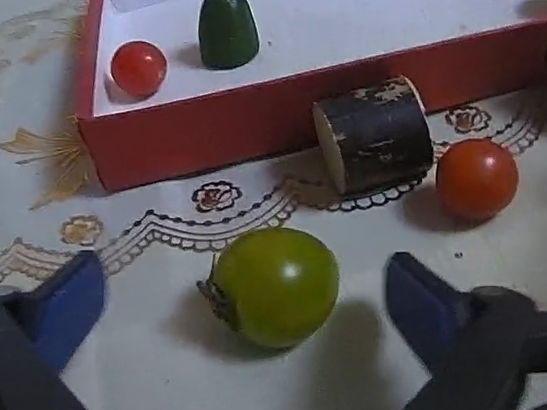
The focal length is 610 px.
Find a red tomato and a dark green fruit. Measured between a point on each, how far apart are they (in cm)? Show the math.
Red tomato: pixel (138, 68), depth: about 27.5 cm
Dark green fruit: pixel (228, 32), depth: about 28.6 cm
Difference in the image plane: about 4.5 cm
Depth difference = 28.6 - 27.5 = 1.1 cm
Straight-line distance = sqrt(difference in the image plane^2 + depth difference^2) = sqrt(4.5^2 + 1.1^2) = 4.6 cm
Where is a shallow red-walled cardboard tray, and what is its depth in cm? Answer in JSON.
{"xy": [182, 138], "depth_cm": 22.2}
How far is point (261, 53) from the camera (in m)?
0.30
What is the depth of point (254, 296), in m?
0.15
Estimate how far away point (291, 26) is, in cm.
31.9
